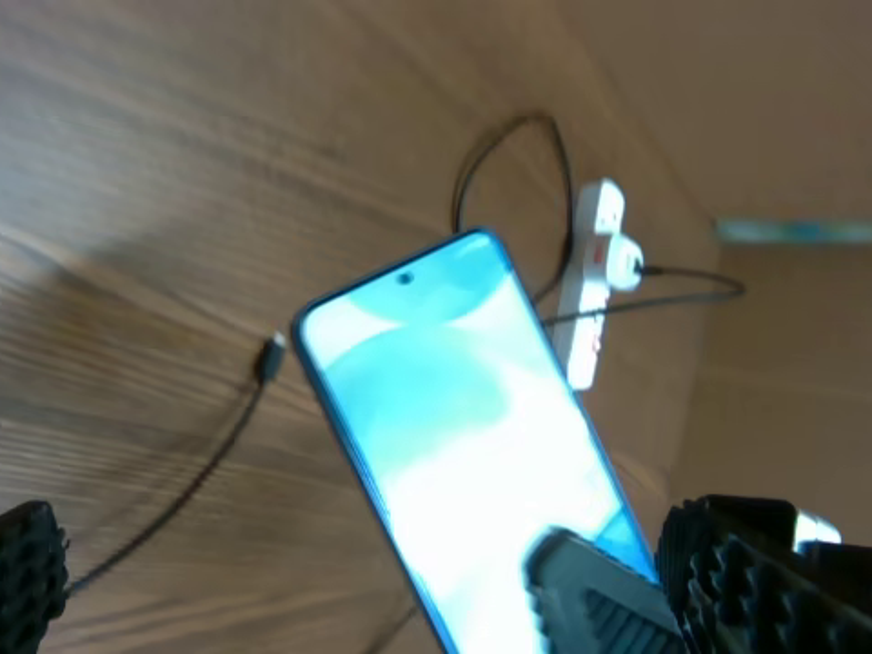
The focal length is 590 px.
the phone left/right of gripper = right
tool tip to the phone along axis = 2.7 inches
